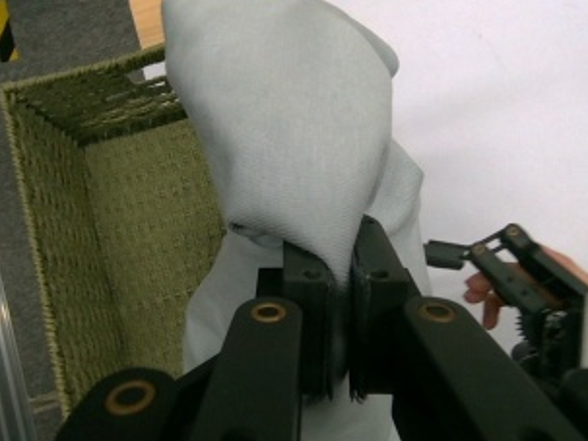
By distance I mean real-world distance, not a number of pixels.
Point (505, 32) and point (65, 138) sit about 45.9 cm from each other.
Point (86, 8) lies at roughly 114.9 cm from the camera.
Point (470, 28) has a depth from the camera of 44.5 cm.
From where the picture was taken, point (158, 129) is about 42.9 cm away.
